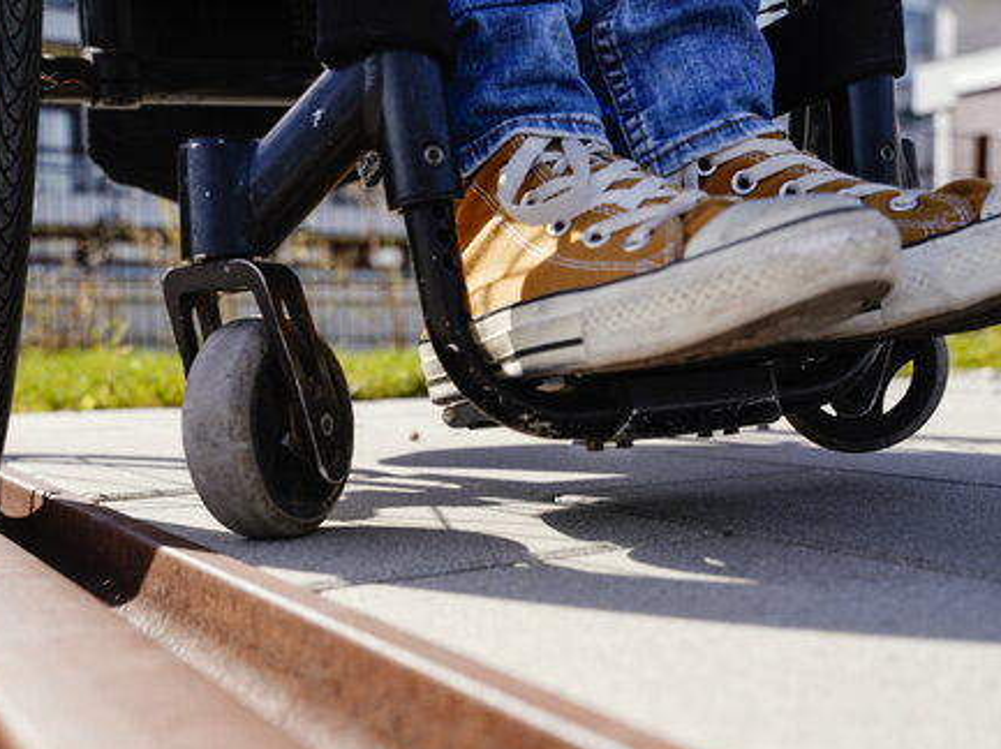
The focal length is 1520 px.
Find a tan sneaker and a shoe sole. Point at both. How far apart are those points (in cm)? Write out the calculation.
Tan sneaker: at (965, 239), depth ≈ 83.3 cm
Shoe sole: at (697, 301), depth ≈ 76.9 cm
Offset in the image plane ≈ 16.0 cm
Depth offset = 83.3 - 76.9 = 6.4 cm
Total distance = sqrt(offset in the image plane^2 + depth offset^2) = sqrt(16.0^2 + 6.4^2) = 17.2 cm
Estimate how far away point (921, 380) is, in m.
1.049
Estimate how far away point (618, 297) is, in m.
0.794
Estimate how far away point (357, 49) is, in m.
0.850
